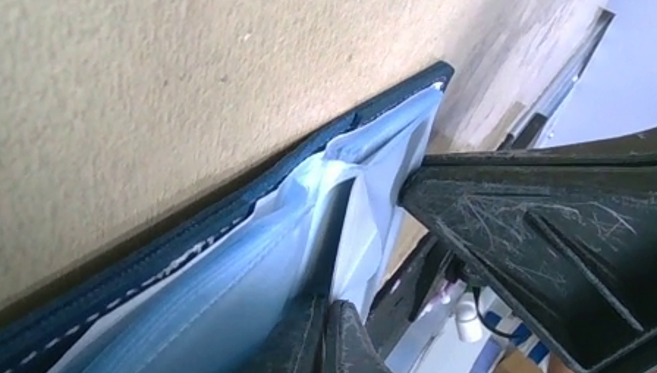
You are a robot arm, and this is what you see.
Would the point at [509, 90] be farther from the viewpoint than the point at [138, 80]? (Y/N)
Answer: Y
Find the depth of the point at [340, 260]. Answer in a sentence.
Answer: The image puts the point at [340, 260] at a depth of 152 mm.
Need depth of the point at [384, 193] from the camera. Answer in a sentence.
Answer: The camera is separated from the point at [384, 193] by 165 mm.
How far away does the point at [62, 342] sit from the point where this was shot? Answer in a sentence.
Answer: The point at [62, 342] has a depth from the camera of 78 mm.
Which of these is closer to the viewer: the point at [194, 232] or the point at [304, 215]? Answer in a sentence.
Answer: Between the point at [194, 232] and the point at [304, 215], the one closer to the camera is the point at [194, 232].
